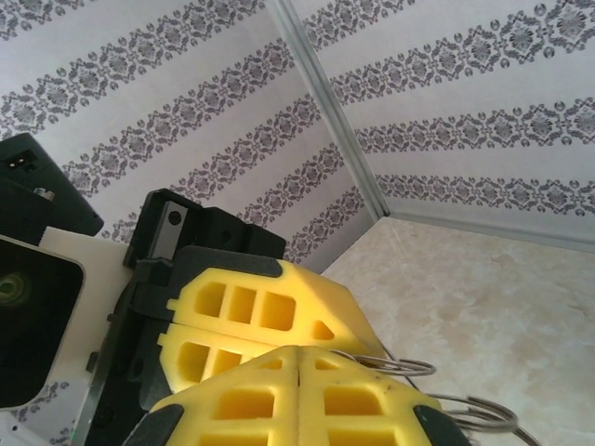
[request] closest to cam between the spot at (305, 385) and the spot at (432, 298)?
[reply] the spot at (305, 385)
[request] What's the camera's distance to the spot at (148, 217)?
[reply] 15.1 cm
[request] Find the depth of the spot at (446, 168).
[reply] 75.4 cm
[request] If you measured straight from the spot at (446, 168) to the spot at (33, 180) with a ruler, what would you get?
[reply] 73.4 cm
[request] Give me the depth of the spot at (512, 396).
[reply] 45.9 cm
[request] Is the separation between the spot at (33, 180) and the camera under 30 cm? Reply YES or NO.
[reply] YES
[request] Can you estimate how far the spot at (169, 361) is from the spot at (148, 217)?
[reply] 6.4 cm
